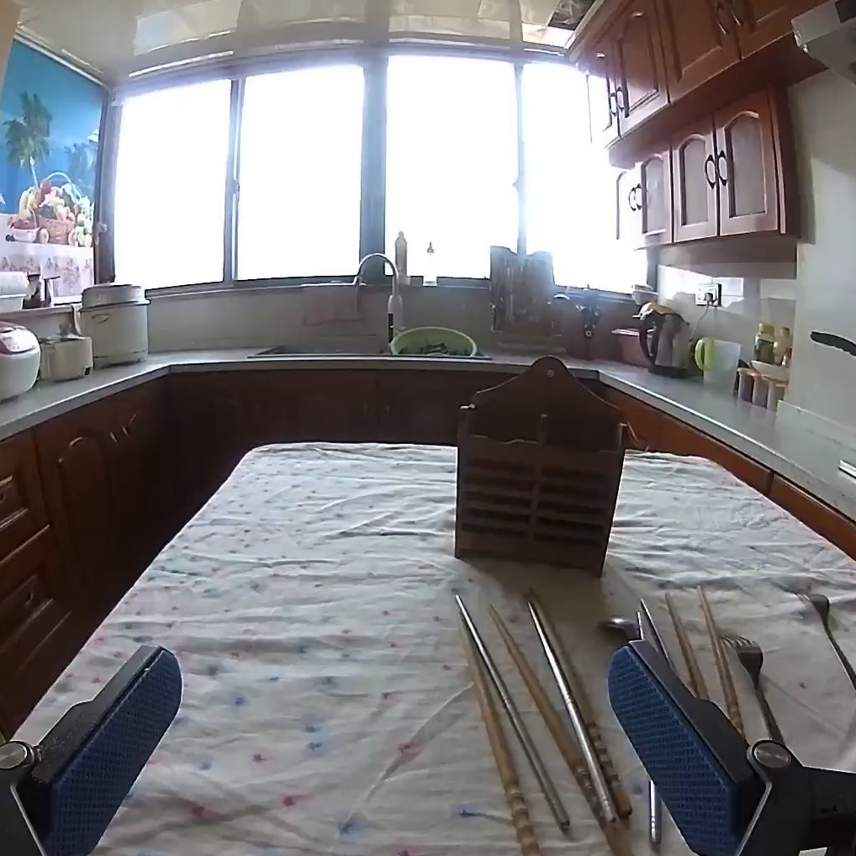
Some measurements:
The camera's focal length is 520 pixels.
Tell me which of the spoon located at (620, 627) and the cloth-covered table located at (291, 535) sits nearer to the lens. The spoon is nearer.
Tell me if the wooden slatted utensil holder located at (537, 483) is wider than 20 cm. No
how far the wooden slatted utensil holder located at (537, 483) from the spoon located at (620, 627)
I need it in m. I'd say 0.144 m.
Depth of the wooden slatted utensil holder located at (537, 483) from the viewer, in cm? The camera is 43.6 cm from the wooden slatted utensil holder located at (537, 483).
